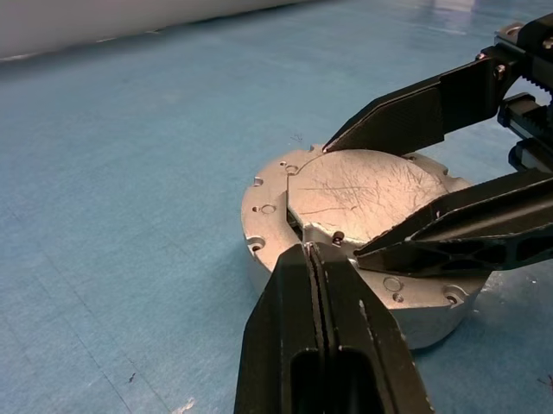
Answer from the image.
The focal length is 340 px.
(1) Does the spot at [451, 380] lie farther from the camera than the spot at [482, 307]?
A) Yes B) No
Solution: B
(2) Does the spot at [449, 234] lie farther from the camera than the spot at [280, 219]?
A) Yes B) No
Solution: B
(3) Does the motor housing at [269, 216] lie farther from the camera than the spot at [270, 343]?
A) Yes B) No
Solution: A
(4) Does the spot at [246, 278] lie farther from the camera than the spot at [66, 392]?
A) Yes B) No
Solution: A
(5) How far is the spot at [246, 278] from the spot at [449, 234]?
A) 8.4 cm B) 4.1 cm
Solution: A
